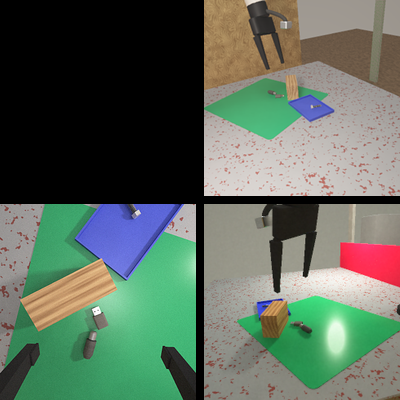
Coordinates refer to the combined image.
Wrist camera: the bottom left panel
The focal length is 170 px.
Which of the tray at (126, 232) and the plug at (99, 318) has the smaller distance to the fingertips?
plug
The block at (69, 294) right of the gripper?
No.
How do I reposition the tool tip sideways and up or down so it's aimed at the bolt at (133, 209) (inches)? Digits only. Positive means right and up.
(1.9, 5.1)
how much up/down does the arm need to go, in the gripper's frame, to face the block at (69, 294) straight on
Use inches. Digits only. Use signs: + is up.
1.0
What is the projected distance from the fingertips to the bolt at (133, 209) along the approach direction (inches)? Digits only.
6.5
